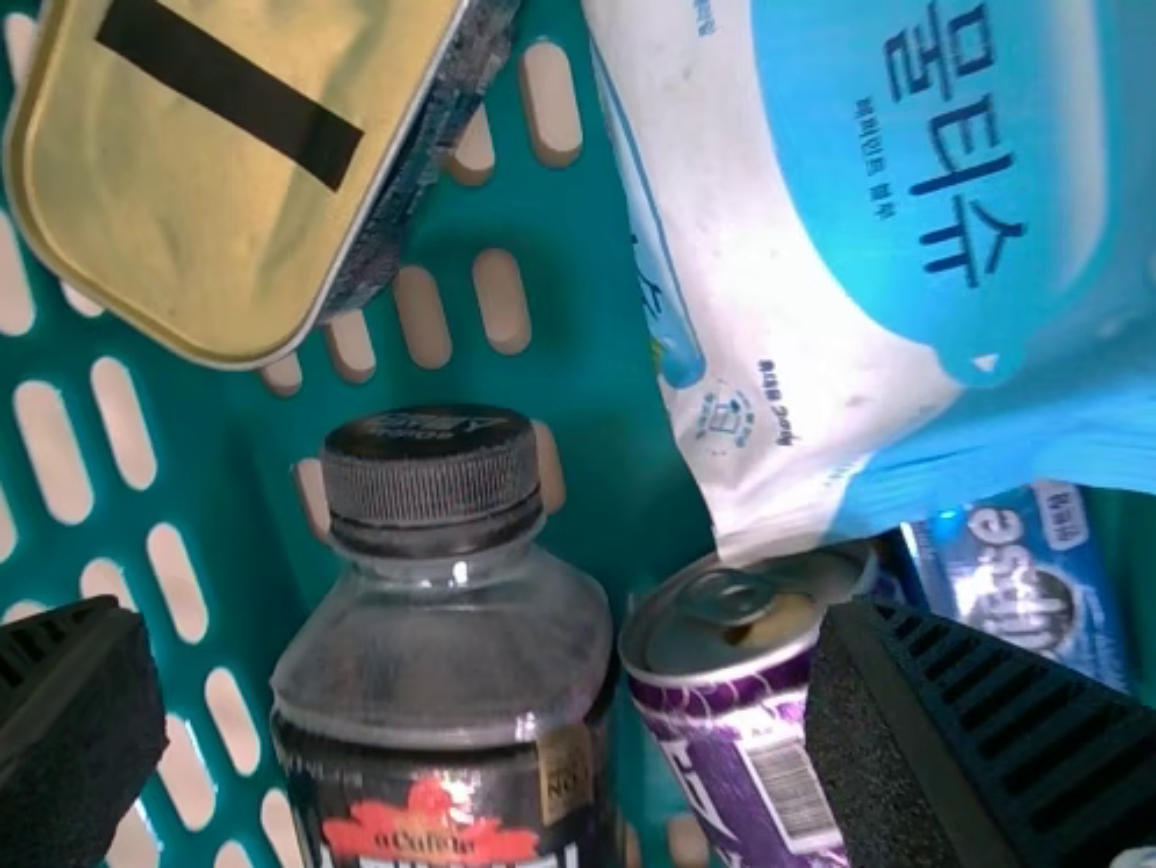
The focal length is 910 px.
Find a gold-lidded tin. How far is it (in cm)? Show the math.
Pixel: (212, 163)
Edges: (8, 185), (428, 185)
Span in the image = 428 - 8 = 420 px
Real span ~ 6.8 cm
Depth = focal length * real span / span in the image = 910 * 6.8 / 420 = 14.7 cm
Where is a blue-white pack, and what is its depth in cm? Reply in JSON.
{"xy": [920, 256], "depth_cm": 13.3}
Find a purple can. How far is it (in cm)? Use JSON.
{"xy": [790, 825], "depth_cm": 16.6}
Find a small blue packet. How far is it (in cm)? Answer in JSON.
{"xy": [1024, 581], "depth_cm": 17.6}
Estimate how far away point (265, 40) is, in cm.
13.4
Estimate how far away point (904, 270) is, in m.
0.134
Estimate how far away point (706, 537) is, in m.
0.202
